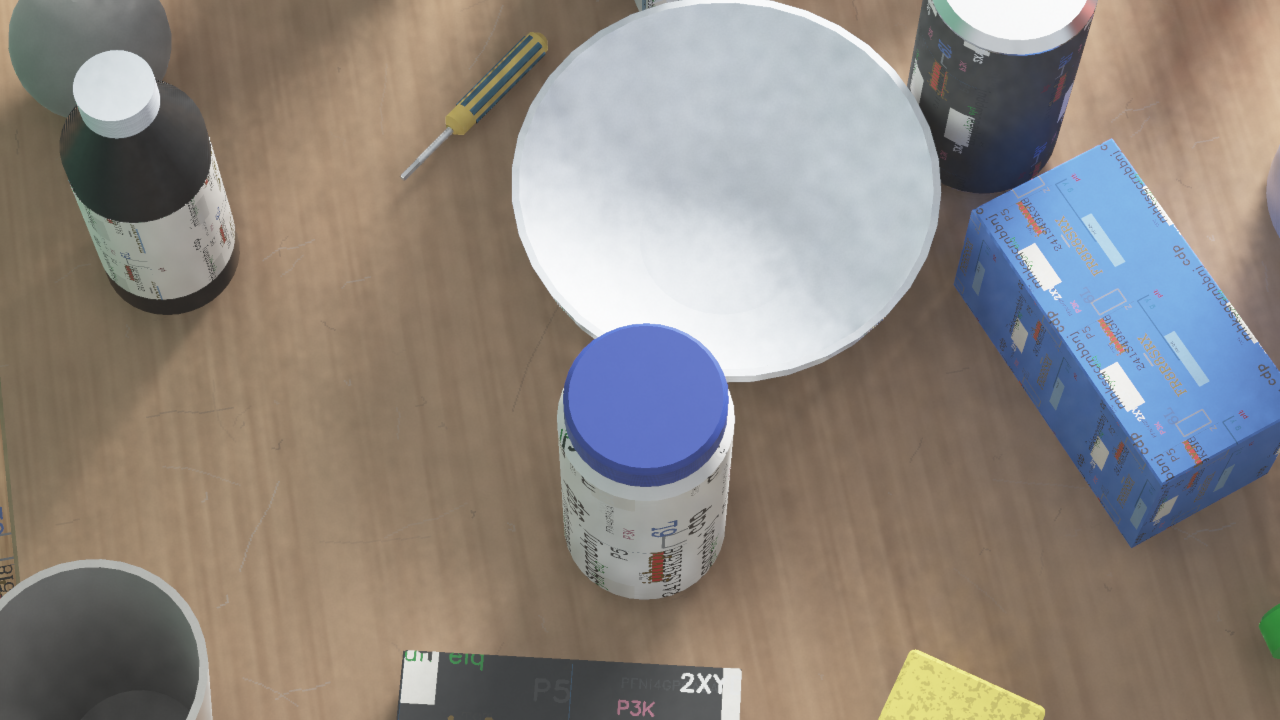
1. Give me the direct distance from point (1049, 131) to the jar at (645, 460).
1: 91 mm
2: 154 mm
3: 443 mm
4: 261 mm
4
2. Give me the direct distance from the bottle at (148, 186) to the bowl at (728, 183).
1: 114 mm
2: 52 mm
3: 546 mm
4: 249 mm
4
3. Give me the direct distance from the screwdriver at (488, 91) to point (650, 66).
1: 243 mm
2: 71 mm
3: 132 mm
2
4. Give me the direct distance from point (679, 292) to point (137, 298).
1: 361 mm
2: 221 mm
2
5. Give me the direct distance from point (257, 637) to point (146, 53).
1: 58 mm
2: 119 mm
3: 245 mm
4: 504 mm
3
